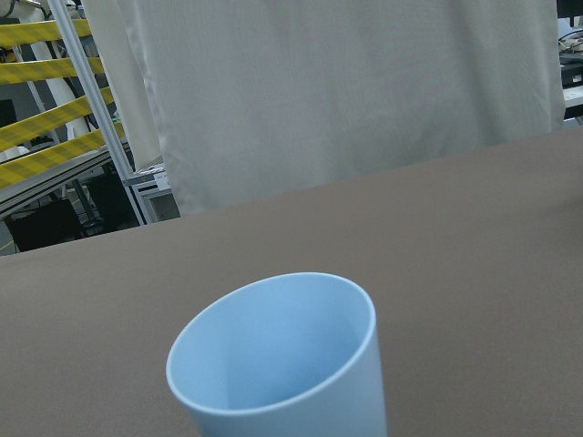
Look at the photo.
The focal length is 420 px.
Q1. Find the depth of point column 398, row 199.
A1. 18.4 inches.

Q2. Give me the depth of point column 375, row 54.
A2. 42.2 inches.

Q3. Camera distance of point column 125, row 421?
A3. 10.0 inches.

Q4. What depth does the camera see point column 268, row 391 at?
A4. 7.7 inches.

Q5. Length of the straight line joining point column 375, row 54 and point column 398, row 199?
A5. 28.8 inches.

Q6. If you measured straight from point column 268, row 391 to point column 105, row 116 with a ruler, what would you get?
A6. 48.8 inches.

Q7. Please tell me whether point column 105, row 116 or point column 346, row 421 is farther from the camera.
A7. Point column 105, row 116.

Q8. Estimate the distance from the camera to point column 232, row 79.
A8. 44.0 inches.

